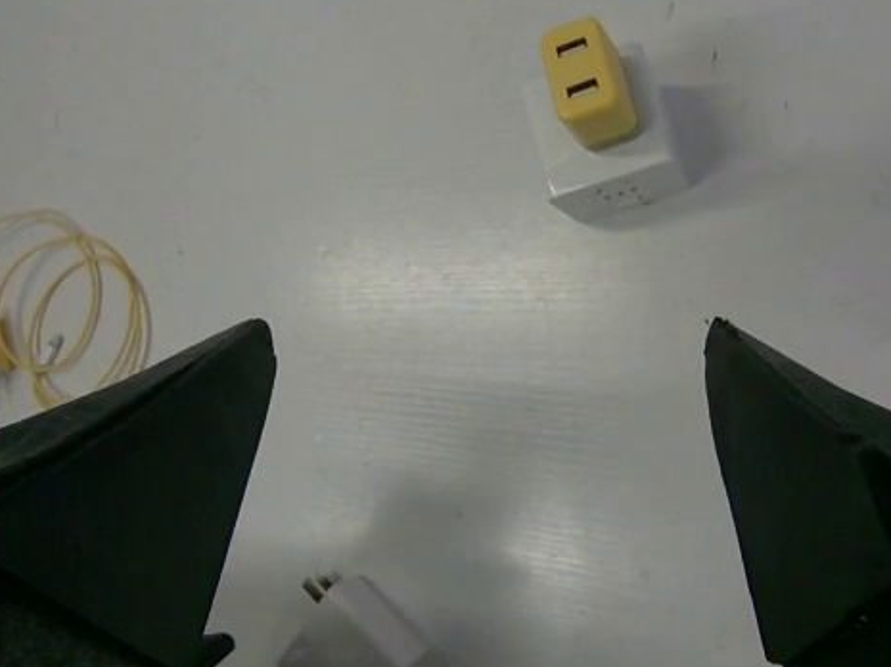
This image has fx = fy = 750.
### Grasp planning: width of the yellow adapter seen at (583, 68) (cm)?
3.0cm.

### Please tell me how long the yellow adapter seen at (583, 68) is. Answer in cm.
5.2cm.

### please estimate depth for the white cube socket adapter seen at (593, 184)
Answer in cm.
32.9cm.

